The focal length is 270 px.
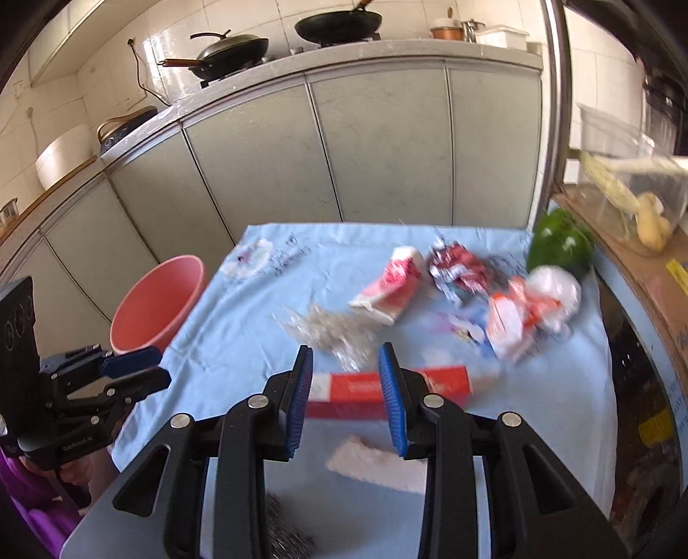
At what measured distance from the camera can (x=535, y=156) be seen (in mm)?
702

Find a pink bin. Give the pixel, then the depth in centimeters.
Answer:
(157, 303), 44.2 centimeters

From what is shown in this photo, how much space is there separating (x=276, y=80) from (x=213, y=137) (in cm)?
25.0

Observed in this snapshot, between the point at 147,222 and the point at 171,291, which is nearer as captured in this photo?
the point at 171,291

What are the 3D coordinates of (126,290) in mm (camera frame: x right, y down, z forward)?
(-772, 26, 699)

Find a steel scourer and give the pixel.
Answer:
[288,529]

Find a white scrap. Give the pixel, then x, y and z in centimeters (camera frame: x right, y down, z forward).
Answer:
[379,467], at (2.6, 14.1, 16.7)

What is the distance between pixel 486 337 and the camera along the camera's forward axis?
0.227 metres

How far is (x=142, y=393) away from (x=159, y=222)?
2.979 feet

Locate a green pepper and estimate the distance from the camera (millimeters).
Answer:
(559, 245), 196 millimeters

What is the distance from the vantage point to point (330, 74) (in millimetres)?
540

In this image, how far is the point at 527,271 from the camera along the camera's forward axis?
0.255m

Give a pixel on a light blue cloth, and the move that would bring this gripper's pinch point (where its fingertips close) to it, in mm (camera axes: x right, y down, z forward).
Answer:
(241, 336), offset (-121, 24, 157)

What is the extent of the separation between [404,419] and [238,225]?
89.8 cm

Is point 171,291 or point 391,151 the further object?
point 391,151

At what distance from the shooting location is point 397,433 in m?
0.075

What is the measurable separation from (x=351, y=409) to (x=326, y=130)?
0.711 m

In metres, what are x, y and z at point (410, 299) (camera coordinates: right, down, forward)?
(0.070, 0.017, 0.278)

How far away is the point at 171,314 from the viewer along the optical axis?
47.1 centimetres

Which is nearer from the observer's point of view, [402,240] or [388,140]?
[402,240]

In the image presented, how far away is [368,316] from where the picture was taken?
25.2cm

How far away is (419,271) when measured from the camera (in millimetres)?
266
